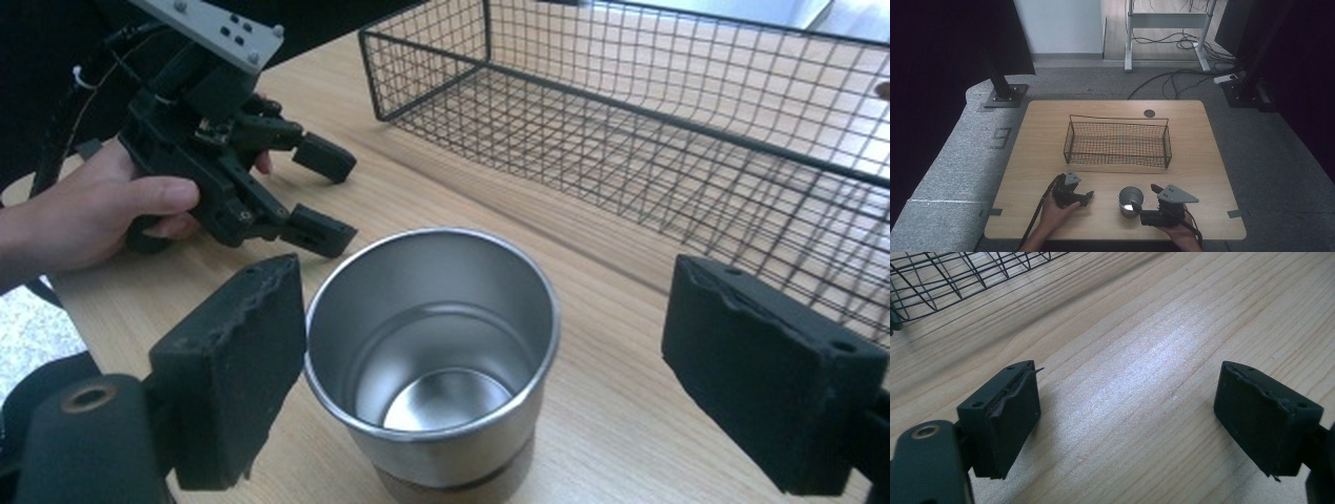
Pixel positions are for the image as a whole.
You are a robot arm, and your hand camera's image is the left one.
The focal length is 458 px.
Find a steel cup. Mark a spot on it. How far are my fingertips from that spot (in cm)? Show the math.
Where the fingertips would meet: pixel (480, 277), depth ≈ 11.2 cm
Steel cup: pixel (437, 355), depth ≈ 20.8 cm
Forward = object depth - fingertip depth = 20.8 - 11.2 = 9.6 cm
Right of the fingertips ≈ -1.2 cm
Down from the fingertips ≈ 4.1 cm
Distance = √(forward² + right² + down²) = √(9.6² + (-1.2)² + 4.1²) = 10.5 cm
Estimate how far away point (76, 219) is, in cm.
24.5
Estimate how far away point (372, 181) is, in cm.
34.1
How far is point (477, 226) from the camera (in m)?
0.29
